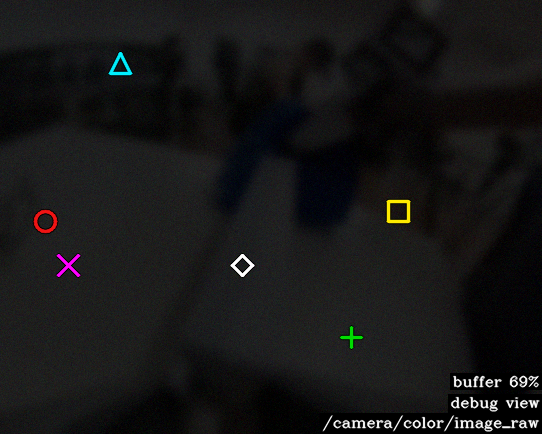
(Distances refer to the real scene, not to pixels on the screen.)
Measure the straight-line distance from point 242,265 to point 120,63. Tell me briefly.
Best guess: 4792 mm.
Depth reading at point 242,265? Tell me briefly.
97 mm or so.
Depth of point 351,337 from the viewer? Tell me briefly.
Close to 137 mm.
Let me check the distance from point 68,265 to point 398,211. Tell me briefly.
approx 2933 mm
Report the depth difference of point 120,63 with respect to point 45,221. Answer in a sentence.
I'd say 3029 mm.
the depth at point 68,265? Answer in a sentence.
It's 123 mm away.
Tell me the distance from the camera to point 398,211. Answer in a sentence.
It's 2594 mm away.
